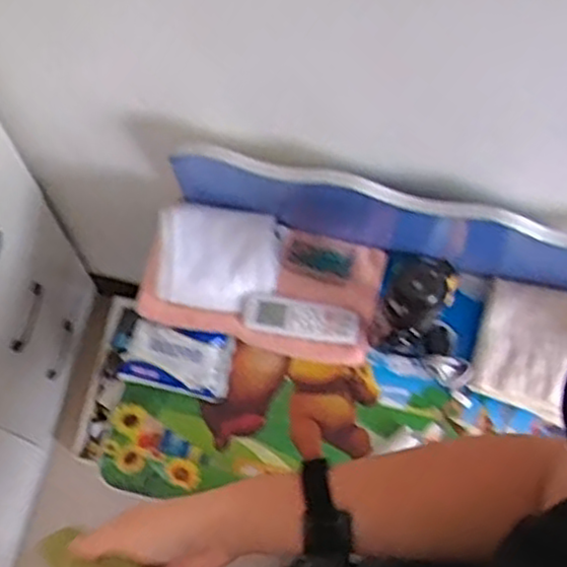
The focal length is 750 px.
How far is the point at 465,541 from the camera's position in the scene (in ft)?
1.730

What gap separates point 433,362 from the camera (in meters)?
1.049

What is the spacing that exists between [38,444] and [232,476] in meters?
0.541

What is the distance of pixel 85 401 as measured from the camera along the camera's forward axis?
150.6 centimetres

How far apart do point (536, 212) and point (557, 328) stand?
195 mm

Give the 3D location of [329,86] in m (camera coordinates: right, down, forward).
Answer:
(0.049, -0.212, 0.858)

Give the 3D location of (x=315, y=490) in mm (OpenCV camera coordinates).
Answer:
(23, 149, 524)

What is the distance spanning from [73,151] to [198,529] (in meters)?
0.670

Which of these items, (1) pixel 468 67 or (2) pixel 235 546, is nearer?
(2) pixel 235 546

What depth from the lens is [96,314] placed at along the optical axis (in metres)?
1.628

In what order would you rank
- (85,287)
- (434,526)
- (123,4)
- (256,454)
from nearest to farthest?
1. (434,526)
2. (123,4)
3. (256,454)
4. (85,287)

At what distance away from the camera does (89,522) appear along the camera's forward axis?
1.405m

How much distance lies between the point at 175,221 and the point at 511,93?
46.7 cm

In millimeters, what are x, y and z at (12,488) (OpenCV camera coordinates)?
(-493, 373, 1309)

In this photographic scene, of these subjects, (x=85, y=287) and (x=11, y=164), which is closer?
(x=11, y=164)

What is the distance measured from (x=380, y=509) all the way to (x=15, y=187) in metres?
0.767

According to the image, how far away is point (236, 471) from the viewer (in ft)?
3.291

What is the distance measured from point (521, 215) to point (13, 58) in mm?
631

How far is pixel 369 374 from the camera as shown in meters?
1.058

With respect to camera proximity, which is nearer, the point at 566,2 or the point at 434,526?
the point at 434,526

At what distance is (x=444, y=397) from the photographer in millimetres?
1043

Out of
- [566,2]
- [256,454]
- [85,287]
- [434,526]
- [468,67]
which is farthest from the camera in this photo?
[85,287]

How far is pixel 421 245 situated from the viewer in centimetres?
105.2
